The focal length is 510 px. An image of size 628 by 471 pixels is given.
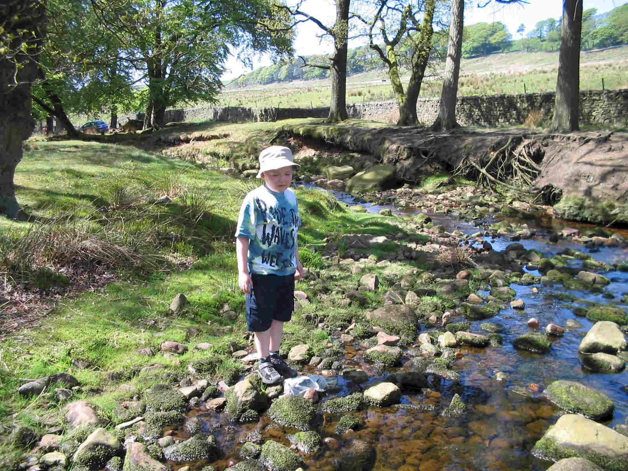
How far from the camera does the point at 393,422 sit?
13.0 ft

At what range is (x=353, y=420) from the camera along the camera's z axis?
393 cm

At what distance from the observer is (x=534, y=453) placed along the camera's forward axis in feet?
11.8

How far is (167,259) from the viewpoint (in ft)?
22.3

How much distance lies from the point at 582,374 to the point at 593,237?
21.9 feet

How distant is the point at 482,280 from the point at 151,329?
485cm

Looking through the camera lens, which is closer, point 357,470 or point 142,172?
point 357,470

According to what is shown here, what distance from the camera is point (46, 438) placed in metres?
3.47

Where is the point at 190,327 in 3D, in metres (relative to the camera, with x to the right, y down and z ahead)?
(-1.31, 0.98, 5.41)

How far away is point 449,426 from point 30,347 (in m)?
3.64

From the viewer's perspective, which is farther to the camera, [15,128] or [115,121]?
[115,121]

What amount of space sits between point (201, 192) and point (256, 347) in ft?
19.0

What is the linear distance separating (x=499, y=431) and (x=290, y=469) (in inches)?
65.3

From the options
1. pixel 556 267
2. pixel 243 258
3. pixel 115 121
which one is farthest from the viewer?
pixel 115 121

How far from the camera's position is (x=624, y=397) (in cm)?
440

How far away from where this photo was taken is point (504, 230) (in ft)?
37.0

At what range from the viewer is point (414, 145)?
60.5 feet

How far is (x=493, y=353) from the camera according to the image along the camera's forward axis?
5266 millimetres

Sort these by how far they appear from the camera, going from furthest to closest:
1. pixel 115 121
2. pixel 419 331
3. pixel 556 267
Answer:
pixel 115 121 > pixel 556 267 > pixel 419 331

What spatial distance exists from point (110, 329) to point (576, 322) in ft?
17.1

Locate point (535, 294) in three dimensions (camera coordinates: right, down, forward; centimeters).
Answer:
(310, 83, 711)

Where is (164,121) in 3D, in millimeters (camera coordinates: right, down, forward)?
(-10326, -7836, 35062)

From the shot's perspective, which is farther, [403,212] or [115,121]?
[115,121]
